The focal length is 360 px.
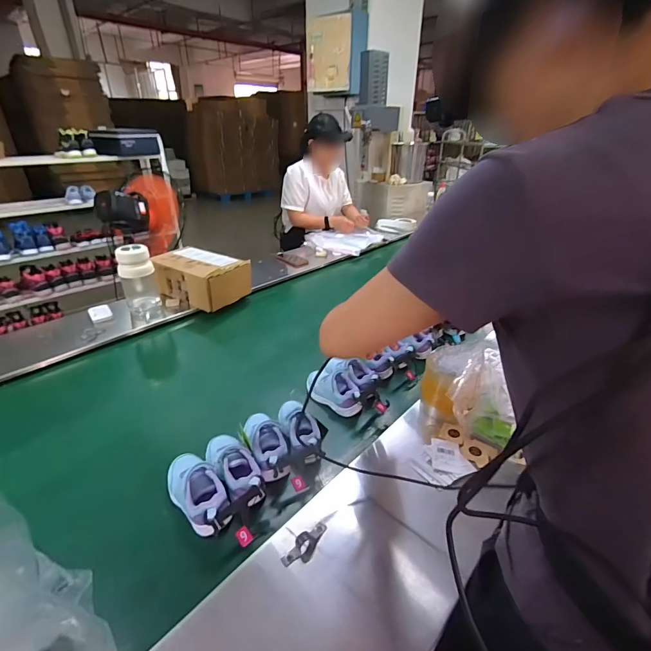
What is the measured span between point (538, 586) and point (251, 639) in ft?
1.115

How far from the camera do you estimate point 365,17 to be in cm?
209.6

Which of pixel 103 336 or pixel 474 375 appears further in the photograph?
pixel 103 336

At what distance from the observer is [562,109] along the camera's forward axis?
0.321 m

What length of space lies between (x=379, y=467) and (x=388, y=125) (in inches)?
79.58

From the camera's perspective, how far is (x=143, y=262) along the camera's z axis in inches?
42.21

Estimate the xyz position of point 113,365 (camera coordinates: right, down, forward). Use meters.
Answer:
(-0.546, 0.102, 0.925)

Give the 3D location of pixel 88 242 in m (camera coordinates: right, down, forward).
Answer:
(-1.298, -0.452, 1.967)

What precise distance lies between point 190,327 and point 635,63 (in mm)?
1076

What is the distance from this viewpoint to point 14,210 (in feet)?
5.602

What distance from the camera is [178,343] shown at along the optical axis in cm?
102.5

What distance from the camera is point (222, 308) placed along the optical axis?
46.68 inches

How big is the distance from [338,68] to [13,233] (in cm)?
205.2

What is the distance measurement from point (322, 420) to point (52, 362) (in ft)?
2.352

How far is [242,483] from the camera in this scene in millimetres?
576

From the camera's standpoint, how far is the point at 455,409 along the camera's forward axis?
680mm

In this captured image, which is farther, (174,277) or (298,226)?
(298,226)

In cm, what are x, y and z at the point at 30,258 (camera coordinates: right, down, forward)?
(-149.4, -34.0, 182.0)

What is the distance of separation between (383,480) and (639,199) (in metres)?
0.526

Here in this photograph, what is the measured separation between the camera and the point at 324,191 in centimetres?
184.9

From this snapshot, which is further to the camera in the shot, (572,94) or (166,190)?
(166,190)

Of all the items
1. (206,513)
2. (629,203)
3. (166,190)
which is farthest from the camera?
(166,190)

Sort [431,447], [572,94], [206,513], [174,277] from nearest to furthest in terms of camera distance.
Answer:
[572,94]
[206,513]
[431,447]
[174,277]
